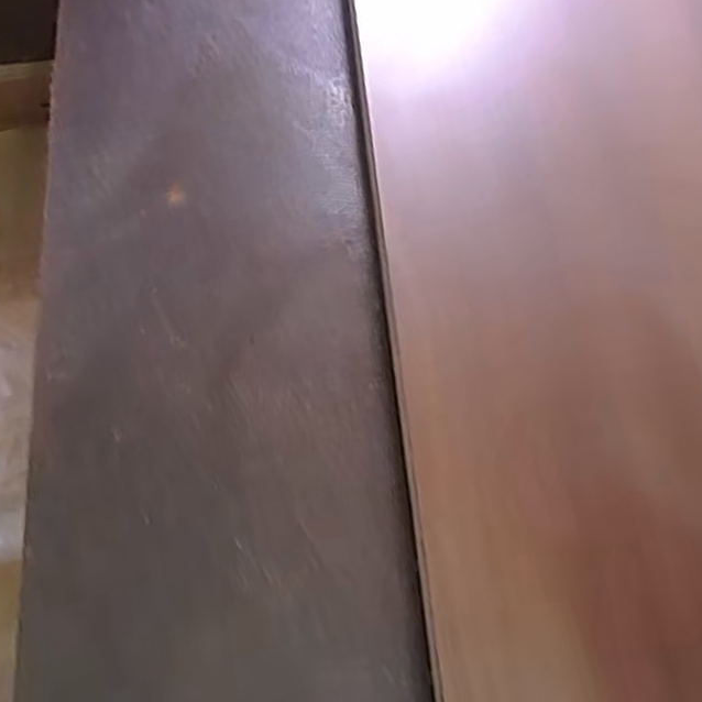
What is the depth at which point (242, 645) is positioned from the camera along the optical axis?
32.1 cm

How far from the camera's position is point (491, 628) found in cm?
31.0

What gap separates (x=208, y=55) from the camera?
425 millimetres

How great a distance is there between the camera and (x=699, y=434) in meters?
0.343

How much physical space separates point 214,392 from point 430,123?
0.162 meters

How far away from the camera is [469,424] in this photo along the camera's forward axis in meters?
0.338

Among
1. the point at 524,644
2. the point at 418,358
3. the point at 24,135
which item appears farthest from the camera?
the point at 24,135

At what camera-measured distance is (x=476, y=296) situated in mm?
359

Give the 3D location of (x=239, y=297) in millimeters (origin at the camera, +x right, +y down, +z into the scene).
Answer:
(-53, -25, 374)

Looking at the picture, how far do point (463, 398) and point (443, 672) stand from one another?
104mm

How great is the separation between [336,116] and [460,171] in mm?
76

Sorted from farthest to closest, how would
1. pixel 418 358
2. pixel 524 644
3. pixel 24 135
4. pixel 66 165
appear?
1. pixel 24 135
2. pixel 66 165
3. pixel 418 358
4. pixel 524 644

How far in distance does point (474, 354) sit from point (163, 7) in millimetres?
264

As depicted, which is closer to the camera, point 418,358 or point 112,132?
point 418,358

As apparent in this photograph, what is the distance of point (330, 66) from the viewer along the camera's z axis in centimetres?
42.6

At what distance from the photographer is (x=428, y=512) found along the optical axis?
0.323 meters

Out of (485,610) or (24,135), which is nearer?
(485,610)

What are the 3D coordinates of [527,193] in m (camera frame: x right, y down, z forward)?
(0.075, -0.071, 0.375)

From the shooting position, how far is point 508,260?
1.199 ft

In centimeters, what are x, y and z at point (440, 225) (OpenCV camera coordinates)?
(3.7, -5.7, 36.9)

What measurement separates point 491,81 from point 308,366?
16.4cm

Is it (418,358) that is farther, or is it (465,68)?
(465,68)

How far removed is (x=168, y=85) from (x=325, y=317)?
0.158 meters
